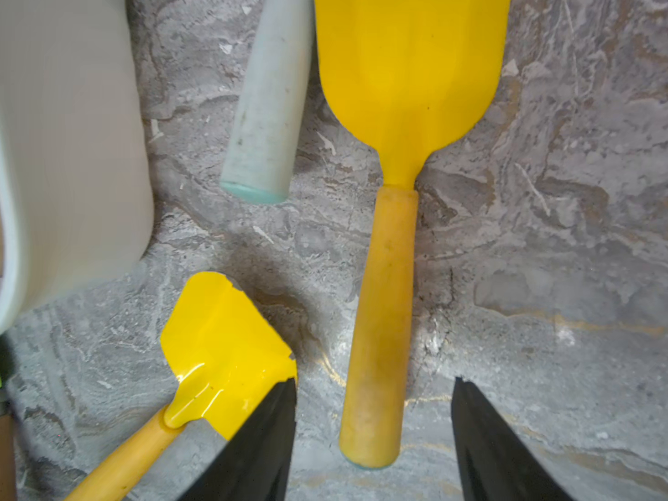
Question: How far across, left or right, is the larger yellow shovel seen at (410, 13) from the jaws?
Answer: 1.2 centimetres right.

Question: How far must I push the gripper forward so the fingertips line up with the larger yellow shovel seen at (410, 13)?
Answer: 7.6 centimetres.

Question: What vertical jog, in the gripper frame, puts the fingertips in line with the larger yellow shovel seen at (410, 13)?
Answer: 10.3 centimetres up.

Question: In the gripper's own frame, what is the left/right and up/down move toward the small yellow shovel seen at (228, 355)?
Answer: 8.0 centimetres left; 4.4 centimetres down.

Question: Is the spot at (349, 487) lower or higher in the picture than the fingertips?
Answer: Lower.

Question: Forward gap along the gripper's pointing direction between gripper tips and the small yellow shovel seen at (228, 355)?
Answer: 5.3 centimetres.

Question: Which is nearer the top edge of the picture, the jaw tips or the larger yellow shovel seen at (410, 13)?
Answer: The larger yellow shovel seen at (410, 13).

